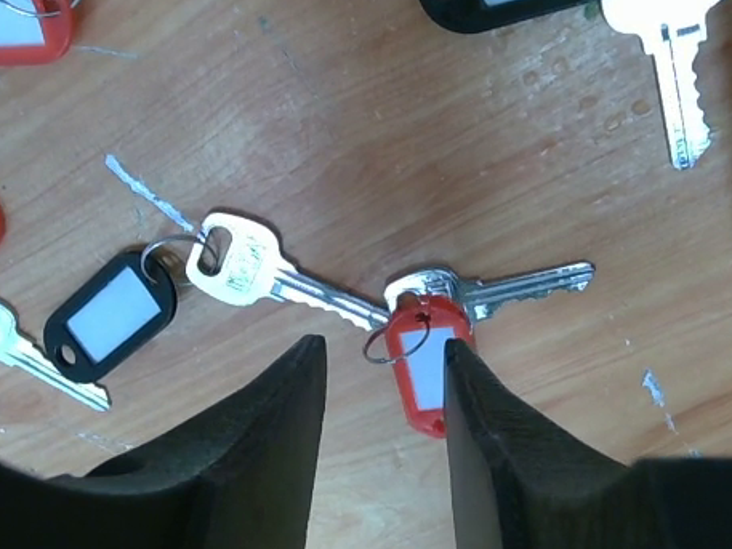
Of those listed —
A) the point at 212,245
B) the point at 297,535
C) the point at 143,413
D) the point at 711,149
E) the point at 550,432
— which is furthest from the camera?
the point at 143,413

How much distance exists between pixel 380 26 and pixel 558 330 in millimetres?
88

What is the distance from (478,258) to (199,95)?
75mm

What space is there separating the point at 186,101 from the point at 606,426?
0.143 meters

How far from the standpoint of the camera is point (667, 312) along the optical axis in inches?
6.14

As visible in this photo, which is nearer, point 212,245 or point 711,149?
point 711,149

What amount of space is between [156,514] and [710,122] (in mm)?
132

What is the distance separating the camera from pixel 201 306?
0.559ft

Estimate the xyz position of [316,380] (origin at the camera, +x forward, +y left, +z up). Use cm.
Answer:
(13.1, 1.0, -2.2)

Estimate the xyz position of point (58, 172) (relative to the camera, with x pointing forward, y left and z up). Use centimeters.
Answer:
(15.4, 7.3, 2.5)

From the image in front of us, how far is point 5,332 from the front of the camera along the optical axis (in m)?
0.179

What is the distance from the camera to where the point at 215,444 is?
86 mm

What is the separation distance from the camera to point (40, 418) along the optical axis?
0.651 feet

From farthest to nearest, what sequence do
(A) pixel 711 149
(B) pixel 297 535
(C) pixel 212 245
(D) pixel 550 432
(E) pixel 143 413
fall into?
(E) pixel 143 413
(C) pixel 212 245
(A) pixel 711 149
(B) pixel 297 535
(D) pixel 550 432

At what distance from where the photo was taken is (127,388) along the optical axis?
18.9 centimetres

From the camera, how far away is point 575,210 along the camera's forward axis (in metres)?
0.144

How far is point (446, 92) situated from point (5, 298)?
131mm

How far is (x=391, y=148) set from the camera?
142 mm

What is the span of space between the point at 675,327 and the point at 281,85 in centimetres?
11.6

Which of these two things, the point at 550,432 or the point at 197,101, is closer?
the point at 550,432

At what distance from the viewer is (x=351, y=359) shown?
0.174m

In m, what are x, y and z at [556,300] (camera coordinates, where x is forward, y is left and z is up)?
(0.158, -0.049, -0.007)

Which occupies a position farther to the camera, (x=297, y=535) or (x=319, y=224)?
(x=319, y=224)
